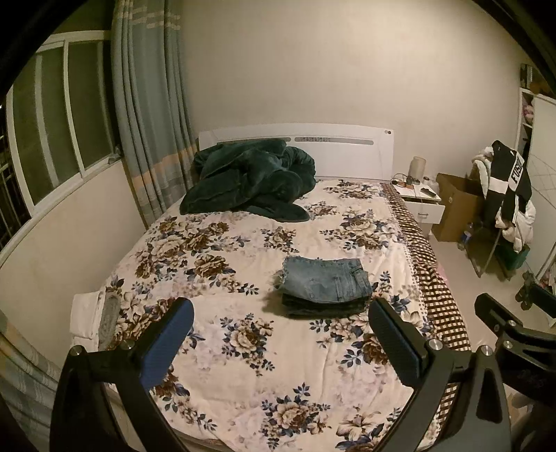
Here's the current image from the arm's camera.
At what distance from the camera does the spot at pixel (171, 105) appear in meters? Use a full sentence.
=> From the viewpoint of this photo, the spot at pixel (171, 105) is 1.54 metres away.
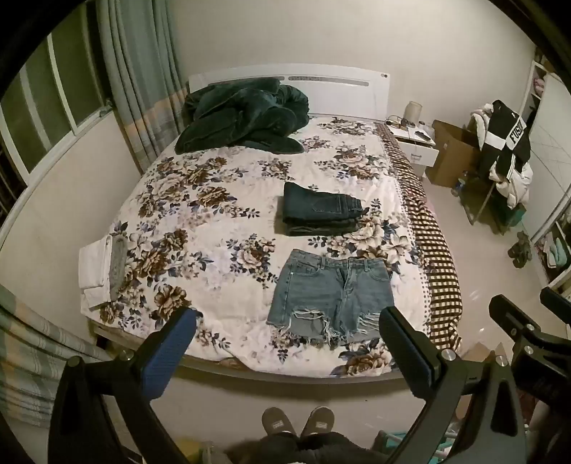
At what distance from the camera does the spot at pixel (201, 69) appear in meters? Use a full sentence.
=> From the viewpoint of this photo, the spot at pixel (201, 69) is 1.65 metres away.
